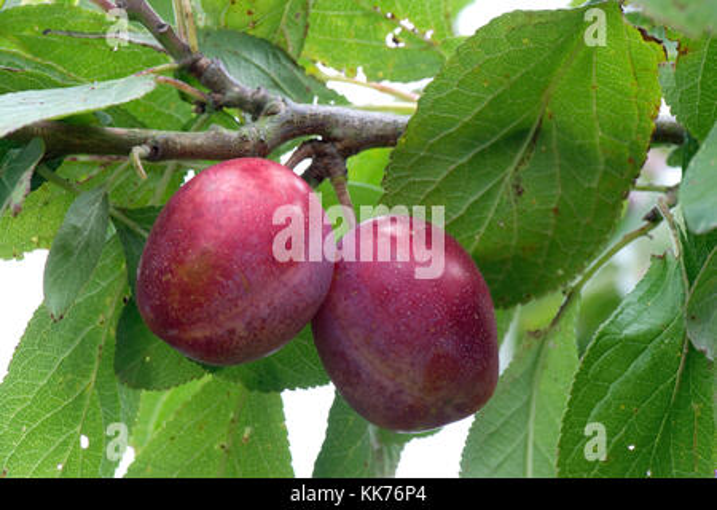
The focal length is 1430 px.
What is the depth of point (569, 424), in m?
0.338
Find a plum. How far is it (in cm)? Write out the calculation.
Position in the image: (408, 327)
Edges: (380, 217), (434, 427)
Size in pixels = √((434 - 380)² + (427 - 217)²) = 217 px
True size ≈ 4.8 cm
Depth = focal length × true size / size in pixels = 1430 × 4.8 / 217 = 31.6 cm
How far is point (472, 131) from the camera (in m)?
0.342
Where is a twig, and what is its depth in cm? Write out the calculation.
Position in the image: (107, 37)
Edges: (43, 31), (166, 51)
Size in pixels = √((166 - 43)² + (51 - 31)²) = 125 px
True size ≈ 3.2 cm
Depth = focal length × true size / size in pixels = 1430 × 3.2 / 125 = 36.6 cm
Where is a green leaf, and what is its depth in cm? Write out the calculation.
Position in the image: (641, 391)
Edges: (625, 475), (668, 257)
Size in pixels = √((668 - 625)² + (475 - 257)²) = 222 px
True size ≈ 5.2 cm
Depth = focal length × true size / size in pixels = 1430 × 5.2 / 222 = 33.5 cm
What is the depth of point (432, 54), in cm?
42.9
